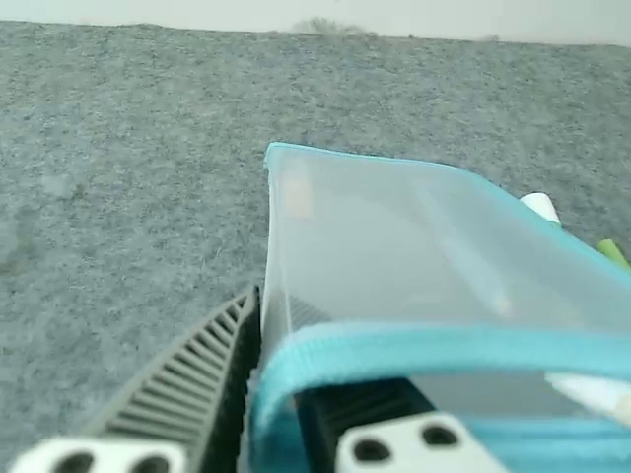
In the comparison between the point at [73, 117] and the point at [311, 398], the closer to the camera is the point at [311, 398].
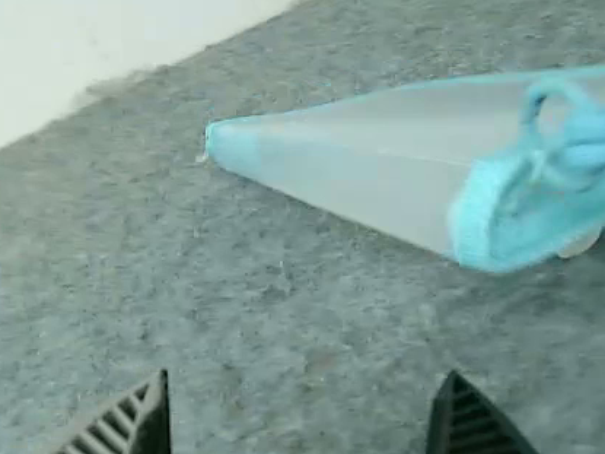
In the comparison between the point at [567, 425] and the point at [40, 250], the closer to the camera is the point at [567, 425].
